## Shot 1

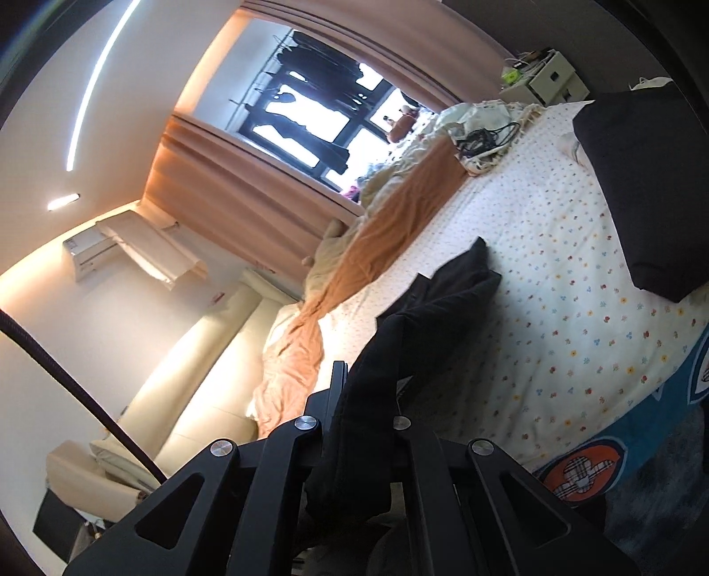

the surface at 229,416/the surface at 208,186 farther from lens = surface at 208,186
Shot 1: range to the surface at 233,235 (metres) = 2.21
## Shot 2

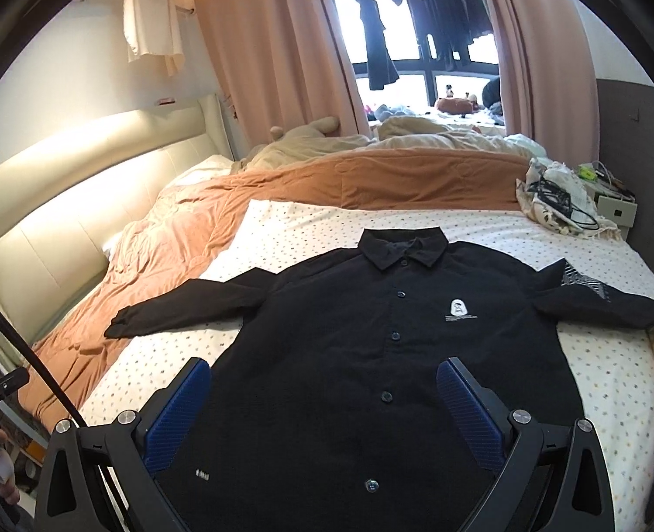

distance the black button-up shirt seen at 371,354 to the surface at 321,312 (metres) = 0.12
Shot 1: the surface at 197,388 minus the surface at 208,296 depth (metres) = -0.60
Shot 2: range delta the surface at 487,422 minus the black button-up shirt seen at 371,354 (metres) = -0.29
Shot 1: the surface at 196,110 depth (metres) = 1.65
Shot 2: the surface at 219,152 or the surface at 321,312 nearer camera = surface at 321,312
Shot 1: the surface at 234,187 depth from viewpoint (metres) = 1.95
